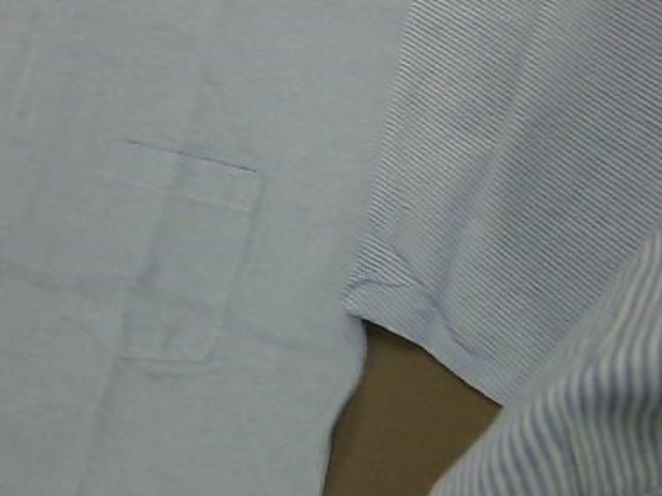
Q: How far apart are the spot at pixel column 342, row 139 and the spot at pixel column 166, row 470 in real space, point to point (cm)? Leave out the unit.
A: 19.8
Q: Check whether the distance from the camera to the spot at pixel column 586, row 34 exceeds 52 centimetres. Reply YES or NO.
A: NO
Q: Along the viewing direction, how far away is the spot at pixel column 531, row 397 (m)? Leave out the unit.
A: 0.216
